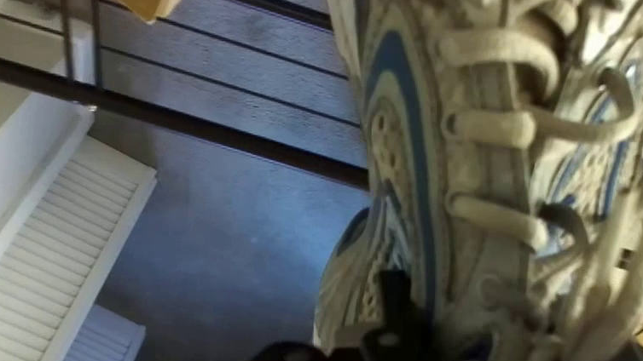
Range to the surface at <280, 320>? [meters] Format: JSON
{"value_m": 2.330}
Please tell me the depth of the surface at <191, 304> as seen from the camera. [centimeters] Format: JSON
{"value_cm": 233.8}
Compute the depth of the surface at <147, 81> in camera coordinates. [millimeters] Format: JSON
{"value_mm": 1749}
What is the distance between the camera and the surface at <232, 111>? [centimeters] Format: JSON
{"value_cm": 176.7}
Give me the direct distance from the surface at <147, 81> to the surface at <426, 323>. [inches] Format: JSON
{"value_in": 67.6}
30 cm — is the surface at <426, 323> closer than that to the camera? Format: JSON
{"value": true}
